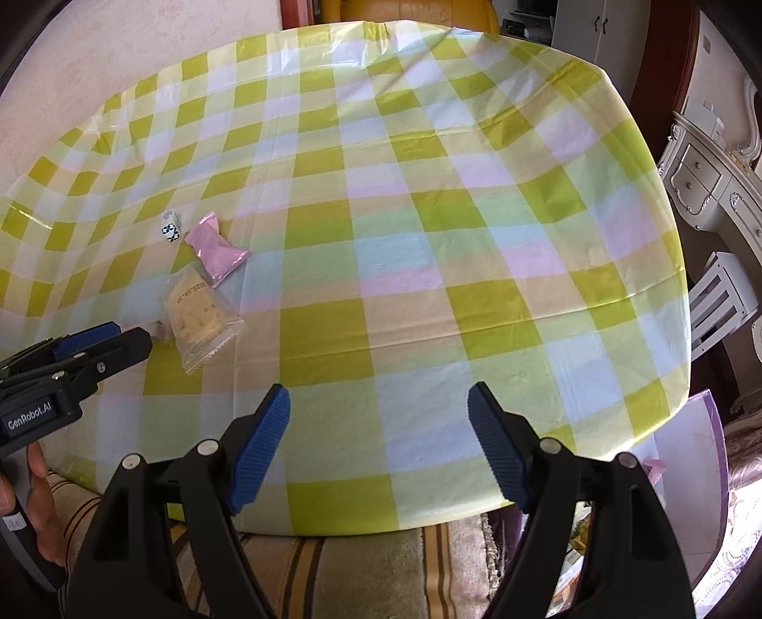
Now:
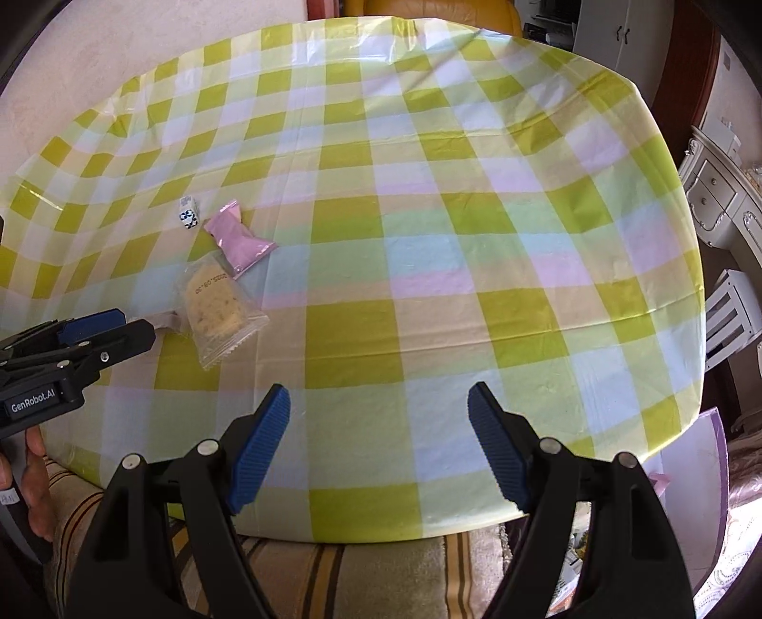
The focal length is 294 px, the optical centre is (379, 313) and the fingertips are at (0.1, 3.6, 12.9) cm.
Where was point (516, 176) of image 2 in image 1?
[486, 171]
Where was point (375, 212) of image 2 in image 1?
[346, 215]
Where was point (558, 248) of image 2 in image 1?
[530, 239]
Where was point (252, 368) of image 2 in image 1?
[231, 370]
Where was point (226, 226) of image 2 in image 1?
[204, 237]
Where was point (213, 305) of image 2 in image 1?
[194, 313]
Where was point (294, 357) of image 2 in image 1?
[269, 358]
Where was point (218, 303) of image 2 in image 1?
[198, 311]
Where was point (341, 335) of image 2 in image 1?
[313, 335]
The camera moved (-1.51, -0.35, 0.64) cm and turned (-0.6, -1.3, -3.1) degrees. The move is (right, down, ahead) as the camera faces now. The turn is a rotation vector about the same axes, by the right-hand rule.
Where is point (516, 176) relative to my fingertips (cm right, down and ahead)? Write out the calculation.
Match in image 1: (486, 171)
Lens distortion: too large to triangulate
Depth by eye ~ 26.1 cm
Right of the camera ~ 14.3 cm
Down from the camera ~ -14.4 cm
Offset = (right, down, depth) - fingertips = (14.3, -14.4, 26.1) - (0.1, 3.6, 12.9) = (14.2, -18.0, 13.2) cm
Between the fingers? no
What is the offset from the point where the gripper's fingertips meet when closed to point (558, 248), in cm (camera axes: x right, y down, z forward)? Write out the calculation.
Match in image 1: (530, 239)
Lens distortion: too large to triangulate
Depth by eye ~ 21.8 cm
Right of the camera ~ 15.6 cm
Down from the camera ~ -5.7 cm
Offset = (right, down, depth) - fingertips = (15.6, -5.7, 21.8) - (0.1, 3.6, 12.9) = (15.5, -9.3, 8.9) cm
Between the fingers? no
